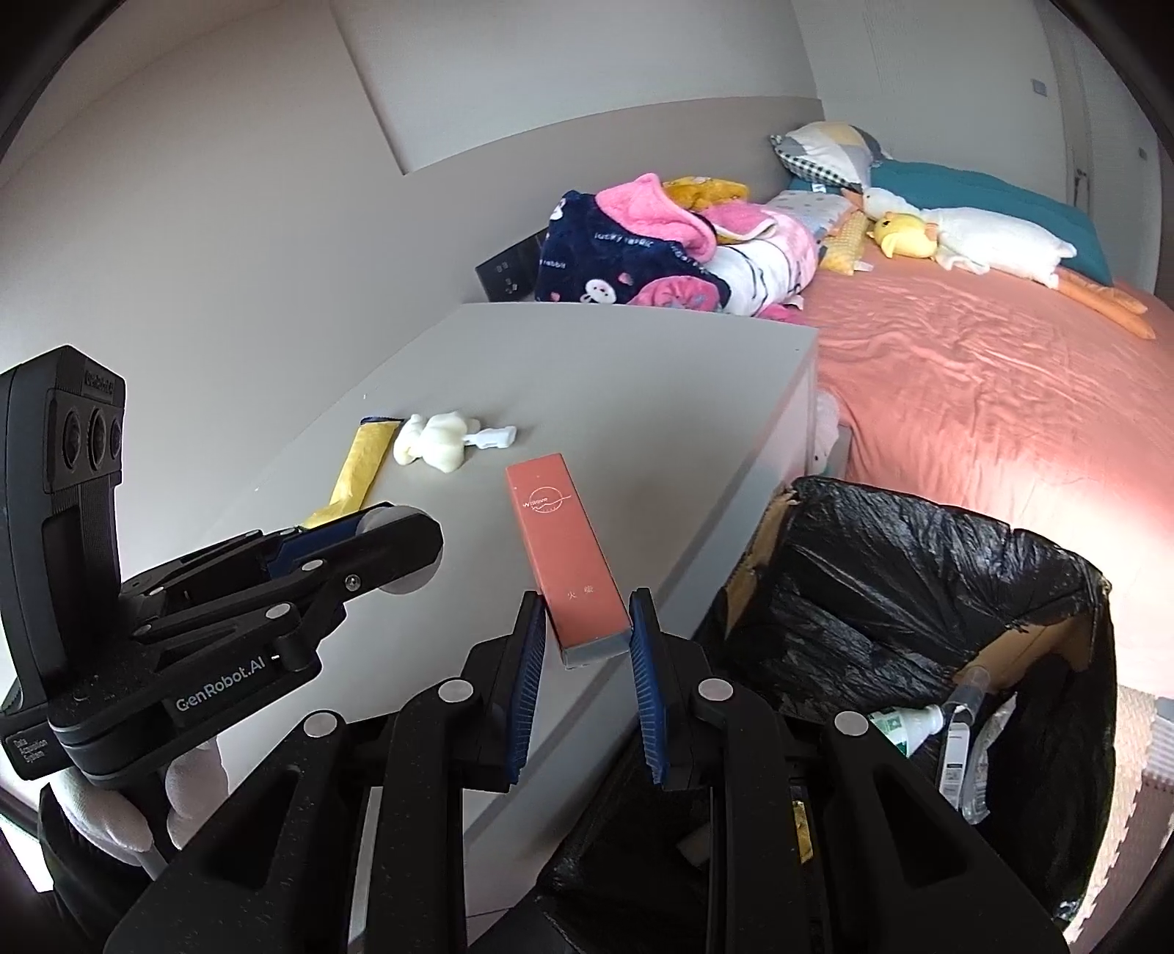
grip width for the pink box: 1.9 cm.
